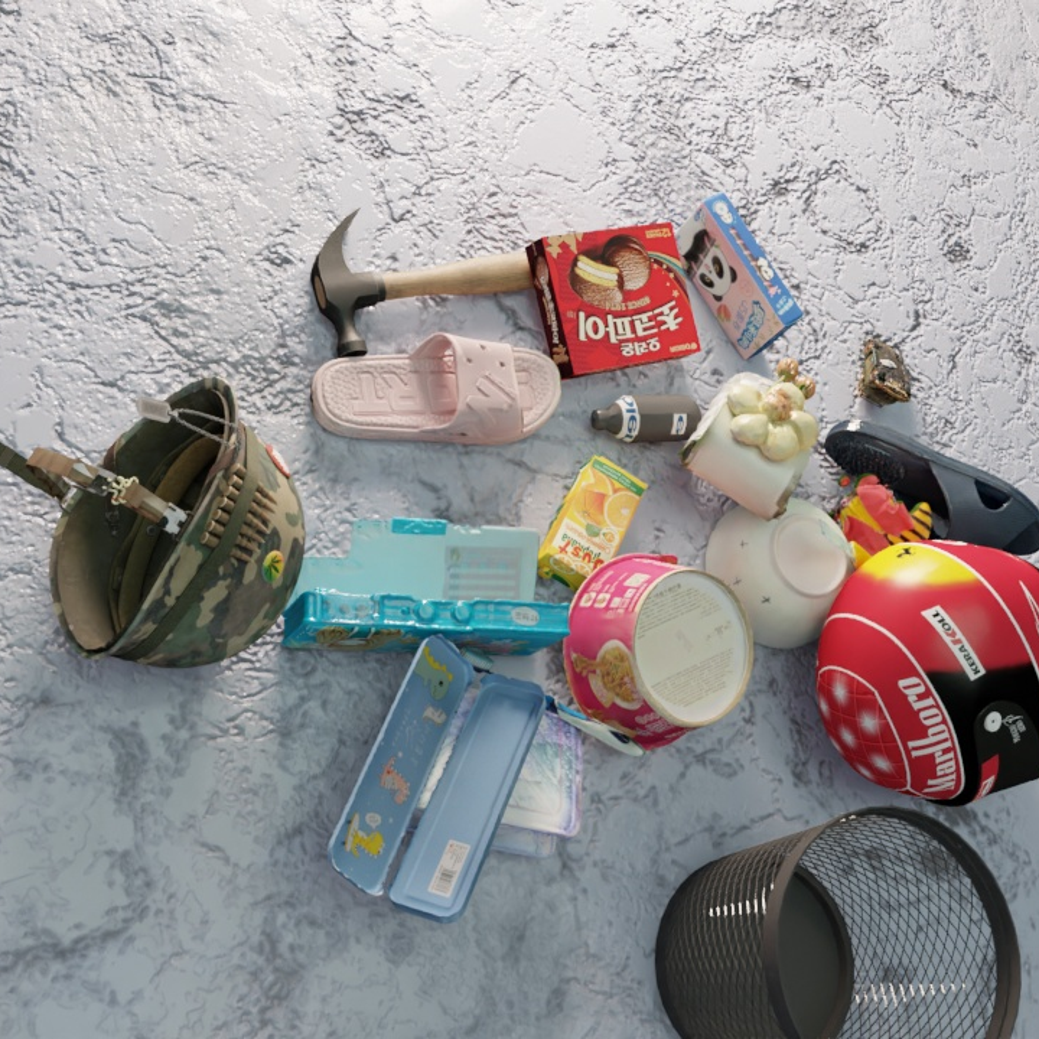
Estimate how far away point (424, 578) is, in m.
1.07
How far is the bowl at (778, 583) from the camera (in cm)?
128.6
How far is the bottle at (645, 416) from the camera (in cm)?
128.6
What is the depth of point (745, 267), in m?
1.34
